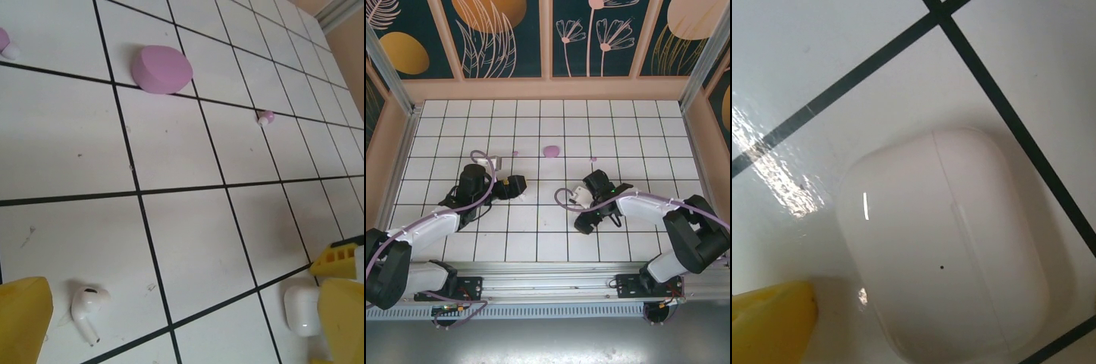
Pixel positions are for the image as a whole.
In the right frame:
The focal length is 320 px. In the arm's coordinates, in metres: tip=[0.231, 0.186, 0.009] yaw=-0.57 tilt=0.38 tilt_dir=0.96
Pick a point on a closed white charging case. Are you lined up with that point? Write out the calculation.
Closed white charging case: pixel (944, 242)
Spot straight below the gripper: (954, 294)
Error right in the picture ≈ -0.003 m
Error up in the picture ≈ 0.021 m
Picture right, in the arm's axes = (cos(yaw), sin(yaw)) = (cos(-0.57), sin(-0.57)) = (0.842, -0.540)
Picture up, in the arm's axes = (-sin(yaw), cos(yaw)) = (0.540, 0.842)
Move = error right · picture right + error up · picture up = -0.003 · (0.842, -0.540) + 0.021 · (0.540, 0.842) = (0.009, 0.019) m
Target = tip + move = (0.231, 0.186) + (0.009, 0.019) = (0.240, 0.205) m
Length of the move = √(0.009² + 0.019²) = 0.021 m
Lined up (within 0.02 m)? 0.021 ≥ 0.02, so no
